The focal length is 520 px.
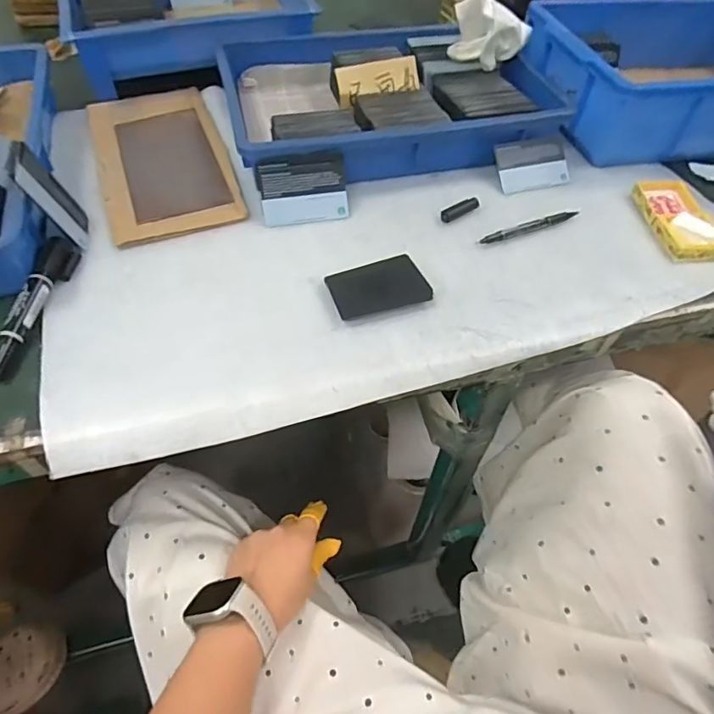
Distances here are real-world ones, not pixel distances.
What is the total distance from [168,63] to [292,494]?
82.9 centimetres

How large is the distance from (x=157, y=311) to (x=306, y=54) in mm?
409

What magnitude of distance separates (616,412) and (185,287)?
38.2cm

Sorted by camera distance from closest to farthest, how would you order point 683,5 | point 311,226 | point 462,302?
point 462,302 → point 311,226 → point 683,5

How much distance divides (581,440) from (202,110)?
0.556 m

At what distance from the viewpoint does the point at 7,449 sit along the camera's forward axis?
37.3cm

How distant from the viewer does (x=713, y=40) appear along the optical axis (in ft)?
2.385

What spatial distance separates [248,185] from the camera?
554 millimetres

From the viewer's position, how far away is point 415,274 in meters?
0.481

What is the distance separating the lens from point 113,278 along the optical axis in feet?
1.532

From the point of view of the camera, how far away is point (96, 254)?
48.1cm

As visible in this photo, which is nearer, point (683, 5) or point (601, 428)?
point (601, 428)

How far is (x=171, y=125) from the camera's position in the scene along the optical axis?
606 mm

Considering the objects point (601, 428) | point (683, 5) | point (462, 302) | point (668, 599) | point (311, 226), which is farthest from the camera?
point (683, 5)

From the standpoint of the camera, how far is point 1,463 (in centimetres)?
37.7

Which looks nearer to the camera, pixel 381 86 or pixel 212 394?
pixel 212 394

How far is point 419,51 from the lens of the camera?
64.1 cm

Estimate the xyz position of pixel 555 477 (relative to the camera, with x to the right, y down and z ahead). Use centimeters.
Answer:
(17.1, 10.4, 45.1)

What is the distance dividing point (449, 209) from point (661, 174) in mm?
254

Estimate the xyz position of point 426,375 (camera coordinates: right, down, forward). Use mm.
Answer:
(58, 15, 432)

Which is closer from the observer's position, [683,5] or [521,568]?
[521,568]

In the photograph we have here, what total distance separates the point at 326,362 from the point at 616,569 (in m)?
0.266

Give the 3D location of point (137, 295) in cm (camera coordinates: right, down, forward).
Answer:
(-19.1, -5.4, 45.7)
